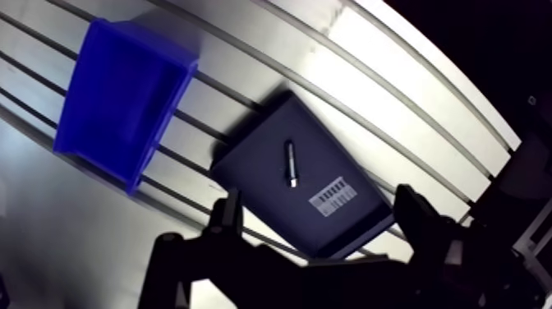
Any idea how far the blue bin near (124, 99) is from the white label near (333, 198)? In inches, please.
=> 10.8 inches
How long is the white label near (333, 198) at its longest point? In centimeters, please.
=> 5.0 centimeters
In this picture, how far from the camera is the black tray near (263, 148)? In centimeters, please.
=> 35.1 centimeters
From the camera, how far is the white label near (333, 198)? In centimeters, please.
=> 37.9 centimeters
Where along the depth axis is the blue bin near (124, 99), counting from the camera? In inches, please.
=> 13.0 inches
